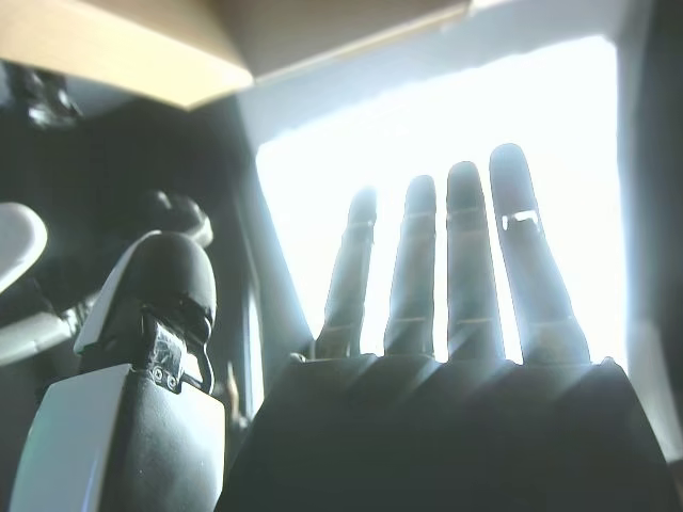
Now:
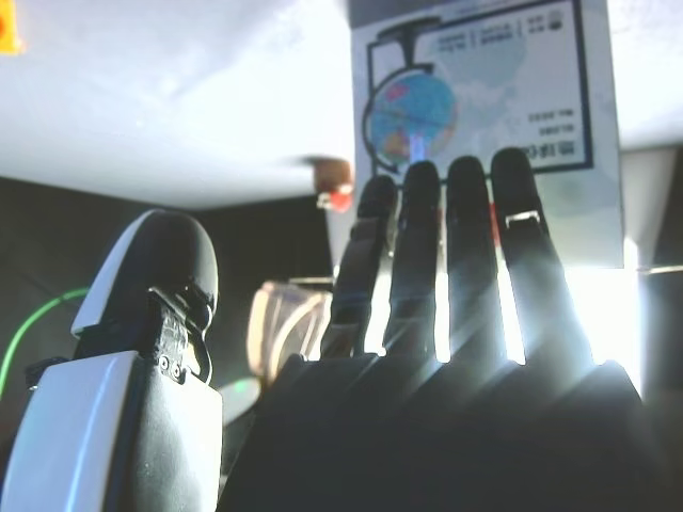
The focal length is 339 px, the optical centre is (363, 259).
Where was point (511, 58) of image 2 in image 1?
out of view
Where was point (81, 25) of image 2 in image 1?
out of view
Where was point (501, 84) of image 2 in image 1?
out of view
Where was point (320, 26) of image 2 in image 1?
out of view
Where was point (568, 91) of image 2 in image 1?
out of view
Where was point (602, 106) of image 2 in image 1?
out of view
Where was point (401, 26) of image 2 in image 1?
out of view
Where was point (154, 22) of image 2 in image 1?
out of view
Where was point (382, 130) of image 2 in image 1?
out of view
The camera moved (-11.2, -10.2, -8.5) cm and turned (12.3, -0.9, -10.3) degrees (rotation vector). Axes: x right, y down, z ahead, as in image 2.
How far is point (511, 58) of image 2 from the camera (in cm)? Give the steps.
Same point in image 1: out of view, so can't triangulate
Depth by eye ~ 19.6 cm
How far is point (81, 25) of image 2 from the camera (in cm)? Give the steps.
Same point in image 1: out of view, so can't triangulate
Depth by eye ~ 21.9 cm
